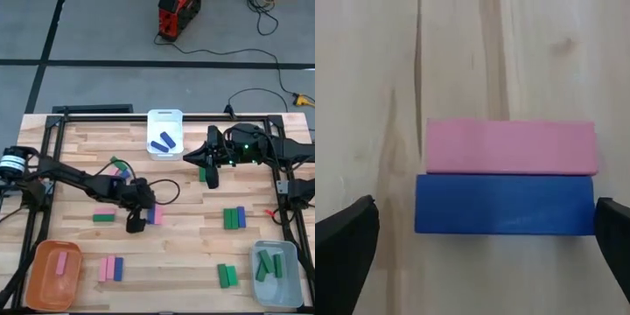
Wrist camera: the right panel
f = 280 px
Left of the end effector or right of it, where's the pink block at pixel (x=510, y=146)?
Right, as far as I can tell.
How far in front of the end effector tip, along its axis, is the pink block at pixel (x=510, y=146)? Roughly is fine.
Close to 2 centimetres.
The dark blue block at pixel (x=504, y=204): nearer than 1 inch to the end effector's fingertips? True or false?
true
